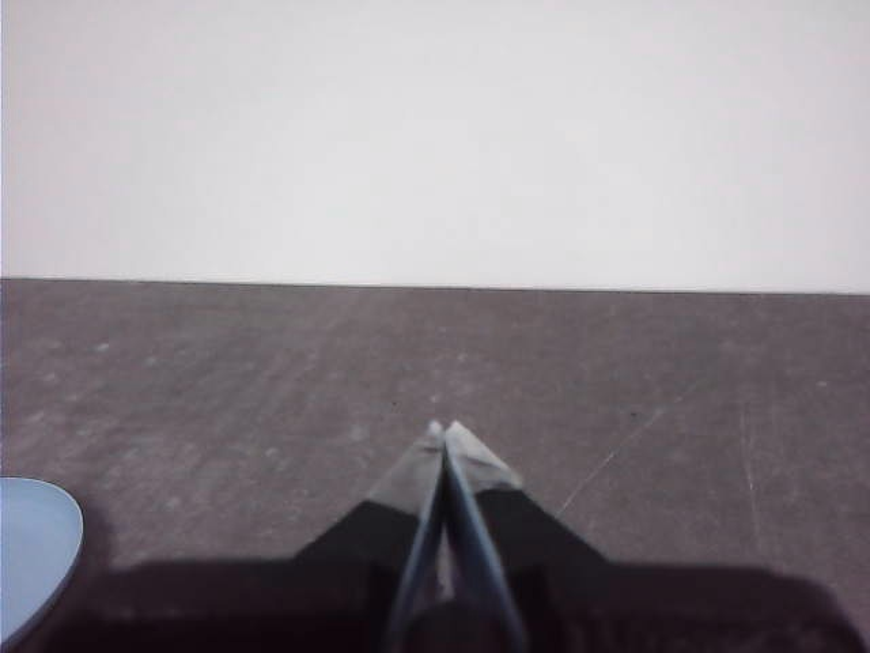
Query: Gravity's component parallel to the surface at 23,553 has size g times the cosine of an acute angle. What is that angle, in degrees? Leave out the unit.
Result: 83
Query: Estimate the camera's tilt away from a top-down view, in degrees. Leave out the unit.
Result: 63
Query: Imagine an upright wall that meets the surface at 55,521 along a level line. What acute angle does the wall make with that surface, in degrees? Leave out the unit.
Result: 59
